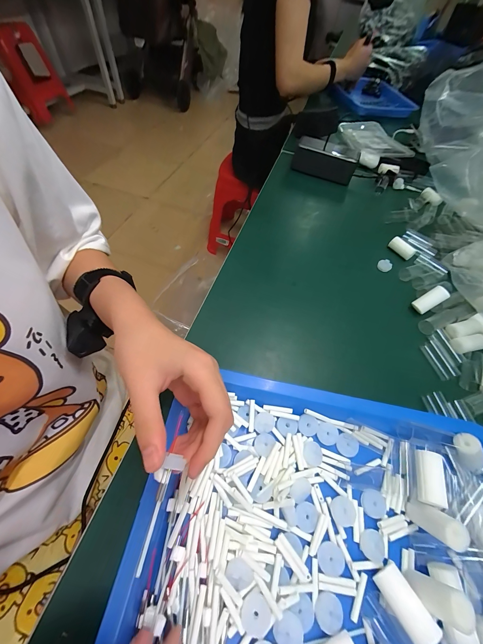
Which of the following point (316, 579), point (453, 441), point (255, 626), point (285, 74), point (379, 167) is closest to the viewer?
point (255, 626)

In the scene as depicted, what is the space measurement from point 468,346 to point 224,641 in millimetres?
400

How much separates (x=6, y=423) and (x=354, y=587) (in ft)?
1.124

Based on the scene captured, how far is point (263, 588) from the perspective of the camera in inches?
7.24

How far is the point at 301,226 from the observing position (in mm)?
463

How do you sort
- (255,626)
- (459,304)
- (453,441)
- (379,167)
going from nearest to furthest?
(255,626)
(453,441)
(459,304)
(379,167)

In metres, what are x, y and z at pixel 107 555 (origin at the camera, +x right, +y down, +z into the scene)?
(-0.112, 0.196, 0.206)

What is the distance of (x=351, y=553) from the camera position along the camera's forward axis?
0.208m

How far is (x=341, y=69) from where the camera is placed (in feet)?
3.012

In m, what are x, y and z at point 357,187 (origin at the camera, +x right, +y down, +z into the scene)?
(0.258, -0.300, 0.545)

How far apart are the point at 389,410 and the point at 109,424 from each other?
0.407 meters

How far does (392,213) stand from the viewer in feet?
1.558

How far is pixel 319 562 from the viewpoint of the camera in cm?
20.0

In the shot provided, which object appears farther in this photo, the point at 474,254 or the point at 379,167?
the point at 379,167

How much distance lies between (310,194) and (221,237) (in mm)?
880

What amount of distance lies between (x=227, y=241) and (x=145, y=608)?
52.12 inches

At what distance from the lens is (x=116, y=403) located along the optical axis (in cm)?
41.4

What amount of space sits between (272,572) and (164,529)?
9.1 centimetres

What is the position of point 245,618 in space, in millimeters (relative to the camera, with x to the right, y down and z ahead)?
(3, 214, 177)

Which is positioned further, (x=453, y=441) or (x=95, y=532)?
(x=453, y=441)

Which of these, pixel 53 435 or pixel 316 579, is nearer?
pixel 316 579

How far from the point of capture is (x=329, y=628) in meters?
0.178

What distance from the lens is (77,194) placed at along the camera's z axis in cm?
28.3
